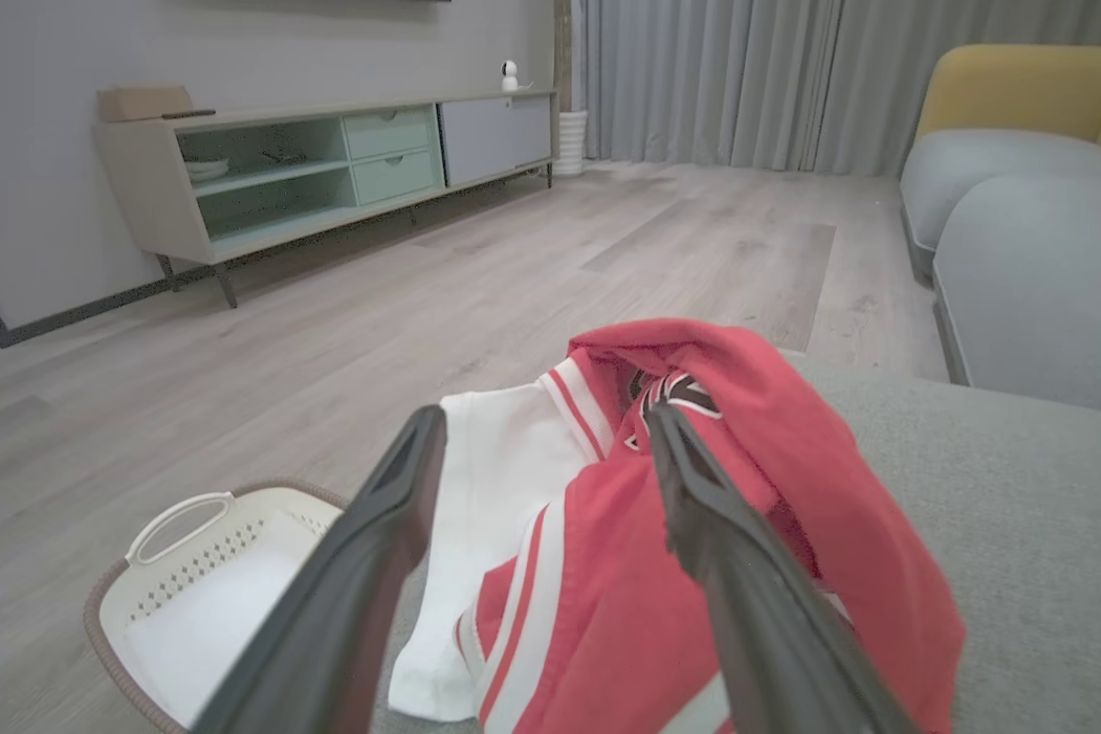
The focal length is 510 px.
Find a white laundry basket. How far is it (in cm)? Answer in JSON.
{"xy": [189, 588], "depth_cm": 55.3}
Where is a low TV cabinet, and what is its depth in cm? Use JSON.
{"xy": [323, 169], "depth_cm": 166.0}
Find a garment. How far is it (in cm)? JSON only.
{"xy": [629, 568], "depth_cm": 14.2}
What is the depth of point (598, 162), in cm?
366.8
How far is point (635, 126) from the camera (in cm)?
357.7
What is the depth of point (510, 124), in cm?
240.6
